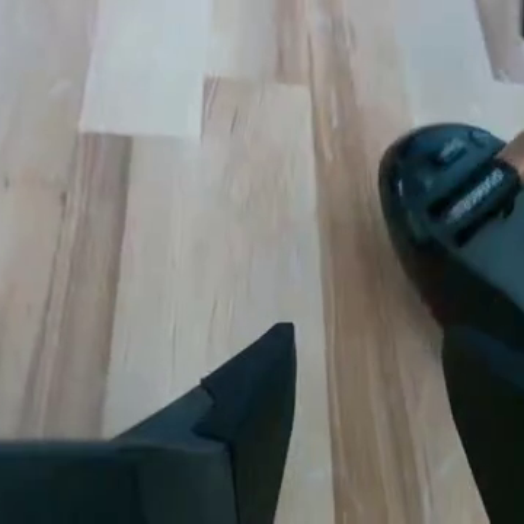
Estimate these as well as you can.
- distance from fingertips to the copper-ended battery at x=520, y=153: 8.9 centimetres
